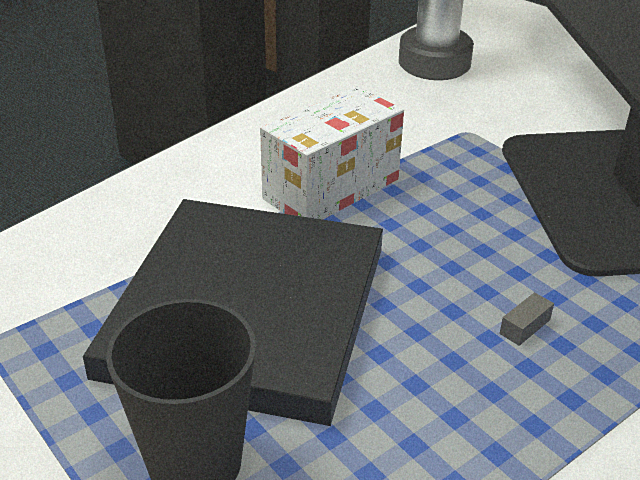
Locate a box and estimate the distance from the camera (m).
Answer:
(271, 287), 0.656 m

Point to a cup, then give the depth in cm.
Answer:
[185, 368], 54.8 cm

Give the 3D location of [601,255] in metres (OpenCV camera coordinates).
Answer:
(0.236, 0.013, 0.718)

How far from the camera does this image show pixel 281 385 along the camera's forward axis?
576 mm

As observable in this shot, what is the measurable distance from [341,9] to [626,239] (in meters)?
1.395

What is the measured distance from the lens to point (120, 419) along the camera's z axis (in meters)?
0.583

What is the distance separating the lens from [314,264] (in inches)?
26.74

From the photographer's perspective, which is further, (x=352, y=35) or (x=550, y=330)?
(x=352, y=35)

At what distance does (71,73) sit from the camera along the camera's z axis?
2732mm

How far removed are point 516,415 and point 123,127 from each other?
183.8 cm

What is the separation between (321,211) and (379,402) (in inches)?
8.59

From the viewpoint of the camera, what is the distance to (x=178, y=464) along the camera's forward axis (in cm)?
50.1

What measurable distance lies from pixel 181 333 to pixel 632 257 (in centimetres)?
39.5

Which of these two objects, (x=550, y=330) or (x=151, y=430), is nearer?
(x=151, y=430)

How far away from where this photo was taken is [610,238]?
29.02 inches

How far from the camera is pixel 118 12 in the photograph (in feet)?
6.669

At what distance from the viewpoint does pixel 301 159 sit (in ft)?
2.364

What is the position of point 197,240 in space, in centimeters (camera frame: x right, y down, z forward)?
(-10.0, 0.0, 70.2)

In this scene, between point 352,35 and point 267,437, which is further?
point 352,35
